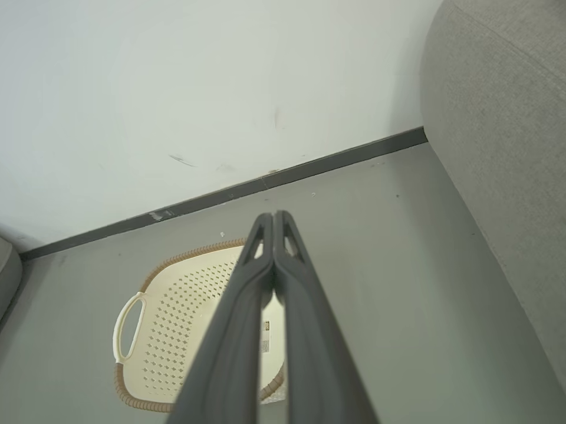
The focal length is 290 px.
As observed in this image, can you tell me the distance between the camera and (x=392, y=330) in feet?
1.426

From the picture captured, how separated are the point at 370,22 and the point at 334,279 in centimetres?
40.8

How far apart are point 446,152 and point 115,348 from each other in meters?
0.542

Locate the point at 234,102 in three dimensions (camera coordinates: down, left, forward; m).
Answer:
(-0.202, 0.089, 0.530)

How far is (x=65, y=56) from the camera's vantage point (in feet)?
1.462

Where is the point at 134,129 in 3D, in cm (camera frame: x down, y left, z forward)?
(-16.8, 30.1, 56.8)

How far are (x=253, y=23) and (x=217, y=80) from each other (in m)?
0.110

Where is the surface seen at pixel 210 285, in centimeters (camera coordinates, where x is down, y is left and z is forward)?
(13.8, 13.6, 53.9)

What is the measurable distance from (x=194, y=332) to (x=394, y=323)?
0.350m

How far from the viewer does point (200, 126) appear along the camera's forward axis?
1.862 ft

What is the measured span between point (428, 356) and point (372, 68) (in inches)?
17.41

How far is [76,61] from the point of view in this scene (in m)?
0.453

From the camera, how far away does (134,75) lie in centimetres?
47.9

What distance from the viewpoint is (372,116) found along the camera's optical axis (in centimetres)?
56.7

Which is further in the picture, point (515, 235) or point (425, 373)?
point (425, 373)

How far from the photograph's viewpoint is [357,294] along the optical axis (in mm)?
484

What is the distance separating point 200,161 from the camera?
63.9 centimetres

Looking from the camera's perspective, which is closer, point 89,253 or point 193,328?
point 193,328

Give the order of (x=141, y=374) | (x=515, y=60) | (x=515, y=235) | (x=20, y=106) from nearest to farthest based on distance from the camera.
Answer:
1. (x=515, y=60)
2. (x=515, y=235)
3. (x=141, y=374)
4. (x=20, y=106)

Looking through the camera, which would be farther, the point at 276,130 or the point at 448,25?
the point at 276,130

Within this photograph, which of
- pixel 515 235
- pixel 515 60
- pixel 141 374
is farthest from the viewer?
pixel 141 374

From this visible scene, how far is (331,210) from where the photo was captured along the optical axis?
23.79 inches

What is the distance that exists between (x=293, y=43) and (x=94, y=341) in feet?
2.430
